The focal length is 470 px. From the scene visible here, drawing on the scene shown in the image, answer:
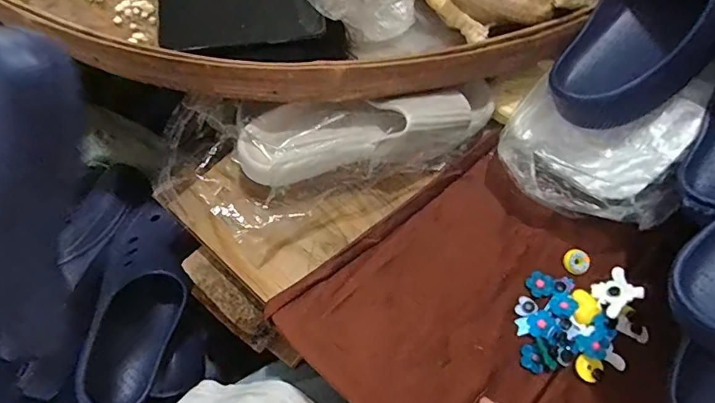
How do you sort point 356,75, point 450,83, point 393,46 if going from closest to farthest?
point 356,75
point 450,83
point 393,46

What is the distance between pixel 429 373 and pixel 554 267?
164mm

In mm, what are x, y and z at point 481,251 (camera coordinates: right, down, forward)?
(126, 51, 482)

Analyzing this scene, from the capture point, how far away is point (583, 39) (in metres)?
0.46

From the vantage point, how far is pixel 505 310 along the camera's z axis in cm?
45.7

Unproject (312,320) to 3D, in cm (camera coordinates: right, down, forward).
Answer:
(-4.2, 11.1, 44.2)

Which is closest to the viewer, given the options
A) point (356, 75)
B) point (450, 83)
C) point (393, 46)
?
point (356, 75)

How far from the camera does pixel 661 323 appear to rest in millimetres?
444

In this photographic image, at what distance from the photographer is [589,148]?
0.48 m

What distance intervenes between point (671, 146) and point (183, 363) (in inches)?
23.97

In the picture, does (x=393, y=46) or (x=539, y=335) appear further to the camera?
(x=393, y=46)

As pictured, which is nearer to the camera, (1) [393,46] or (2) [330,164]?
(2) [330,164]

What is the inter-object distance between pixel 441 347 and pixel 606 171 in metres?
0.22

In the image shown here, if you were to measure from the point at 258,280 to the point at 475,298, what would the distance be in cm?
21.2

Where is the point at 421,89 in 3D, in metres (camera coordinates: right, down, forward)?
(0.062, -0.109, 0.460)

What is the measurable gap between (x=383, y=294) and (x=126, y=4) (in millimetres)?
425

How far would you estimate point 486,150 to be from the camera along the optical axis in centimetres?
52.4

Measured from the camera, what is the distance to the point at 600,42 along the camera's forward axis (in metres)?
0.46

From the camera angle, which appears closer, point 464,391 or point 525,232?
point 464,391

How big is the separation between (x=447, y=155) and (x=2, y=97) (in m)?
0.38

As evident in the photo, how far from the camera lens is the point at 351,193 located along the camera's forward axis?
496 millimetres

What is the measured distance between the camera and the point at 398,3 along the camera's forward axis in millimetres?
498

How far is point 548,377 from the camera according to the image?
0.43 m
